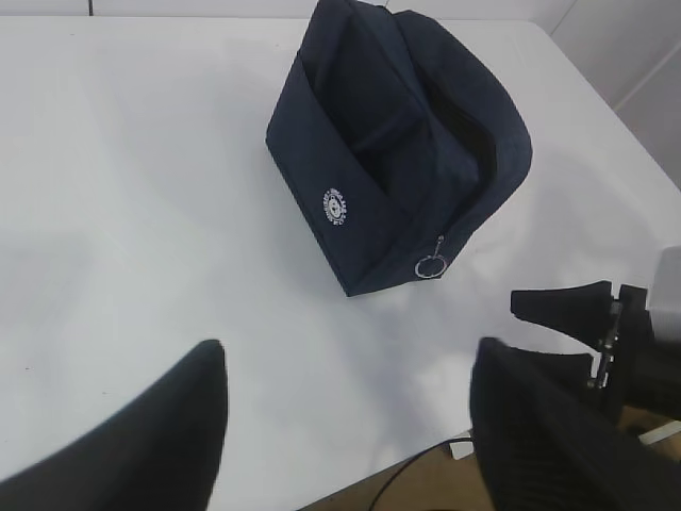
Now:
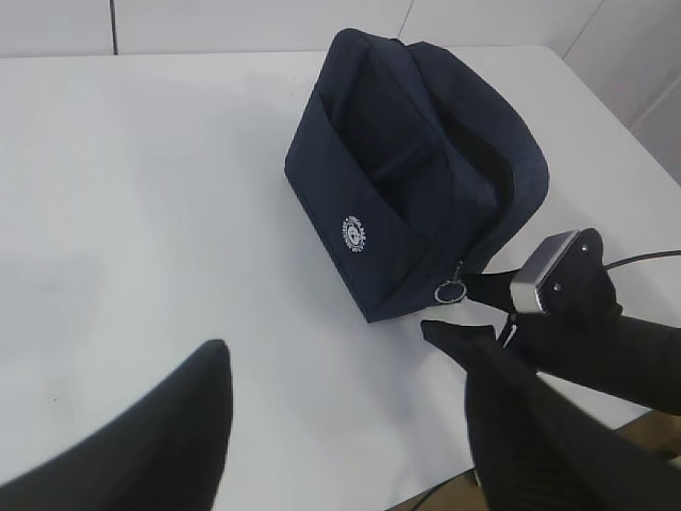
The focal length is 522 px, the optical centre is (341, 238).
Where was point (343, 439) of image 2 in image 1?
[320, 410]
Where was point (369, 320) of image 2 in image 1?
[349, 295]
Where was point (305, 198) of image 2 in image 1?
[287, 170]
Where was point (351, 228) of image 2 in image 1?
[332, 200]
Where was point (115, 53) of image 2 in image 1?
[91, 14]
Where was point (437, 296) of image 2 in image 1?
[418, 271]
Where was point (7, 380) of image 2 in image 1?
out of view
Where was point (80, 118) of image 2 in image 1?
[53, 81]
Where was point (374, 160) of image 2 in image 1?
[356, 131]
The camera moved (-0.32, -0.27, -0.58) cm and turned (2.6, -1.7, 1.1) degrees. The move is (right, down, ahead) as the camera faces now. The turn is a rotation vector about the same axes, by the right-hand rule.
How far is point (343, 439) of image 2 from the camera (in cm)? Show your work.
In image 1: (320, 410)
Lens distortion: small
With the camera's turn undone = (320, 410) rotated by (-2.6, 1.7, -1.1) degrees = (339, 437)
Disparity in x = 339 − 343 = -4 px, too small to triangulate
Depth ≈ 43.9 cm
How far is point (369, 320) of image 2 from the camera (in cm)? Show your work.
In image 1: (349, 295)
Lens distortion: small
With the camera's turn undone = (349, 295) rotated by (-2.6, 1.7, -1.1) degrees = (366, 319)
Disparity in x = 366 − 369 = -3 px, too small to triangulate
Depth ≈ 50.3 cm
